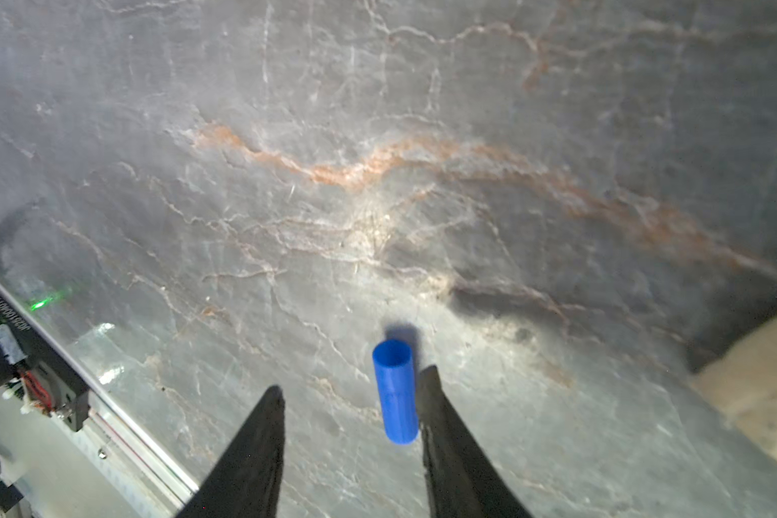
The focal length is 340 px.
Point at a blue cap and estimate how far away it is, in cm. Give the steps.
Position in the image: (392, 353)
Endpoints: (390, 339), (403, 444)
Apparent span = sqrt((403 - 390)^2 + (444 - 339)^2) = 106 px
Physical span: about 3.7 cm
Depth = focal length * physical span / apparent span = 340 * 3.7 / 106 = 11.9 cm
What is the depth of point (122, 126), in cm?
15.6
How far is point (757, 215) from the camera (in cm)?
7.3
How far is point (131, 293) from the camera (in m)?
0.20
